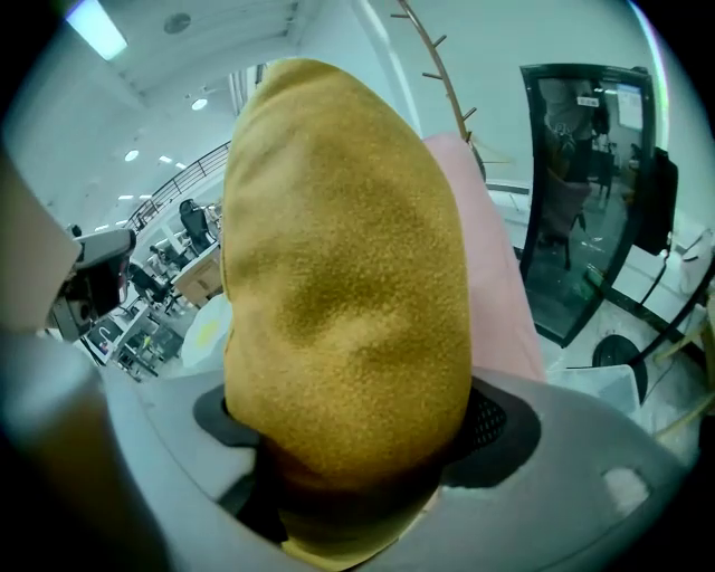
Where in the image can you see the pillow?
(334, 279)

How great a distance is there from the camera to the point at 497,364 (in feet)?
0.60

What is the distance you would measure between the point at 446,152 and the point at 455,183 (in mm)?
89

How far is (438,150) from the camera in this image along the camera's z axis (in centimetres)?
30.2

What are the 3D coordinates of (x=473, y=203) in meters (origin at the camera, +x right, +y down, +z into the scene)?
(0.209, -0.139, 0.255)

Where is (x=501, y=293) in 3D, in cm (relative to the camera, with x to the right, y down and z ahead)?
(22.0, 2.0, 21.3)

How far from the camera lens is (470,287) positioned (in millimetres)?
252

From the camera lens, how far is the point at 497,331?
202 millimetres

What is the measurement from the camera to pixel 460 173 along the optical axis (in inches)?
10.59

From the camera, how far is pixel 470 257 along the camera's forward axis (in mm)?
258

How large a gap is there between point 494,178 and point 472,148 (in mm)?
681

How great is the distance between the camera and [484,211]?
0.24m

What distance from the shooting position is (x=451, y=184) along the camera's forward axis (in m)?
0.28

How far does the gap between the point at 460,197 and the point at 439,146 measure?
0.15 meters

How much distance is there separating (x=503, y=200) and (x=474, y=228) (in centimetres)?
110.9
